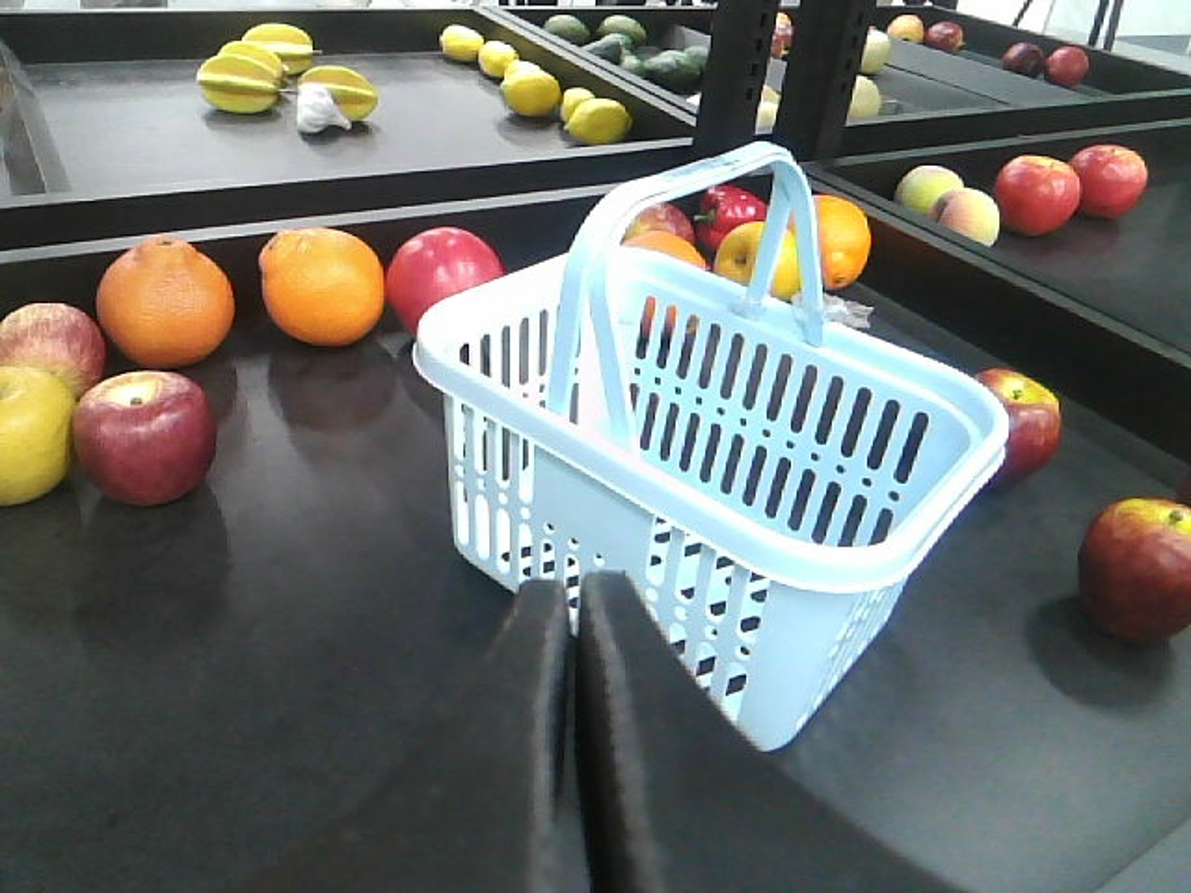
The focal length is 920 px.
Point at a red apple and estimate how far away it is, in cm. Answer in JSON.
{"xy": [146, 419], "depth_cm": 54.0}
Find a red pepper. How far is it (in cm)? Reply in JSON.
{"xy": [726, 205], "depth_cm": 94.1}
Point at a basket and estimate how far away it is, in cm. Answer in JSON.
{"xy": [663, 423], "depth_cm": 60.8}
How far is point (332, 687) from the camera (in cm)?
46.8
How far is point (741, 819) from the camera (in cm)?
6.7
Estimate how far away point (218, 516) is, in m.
0.568
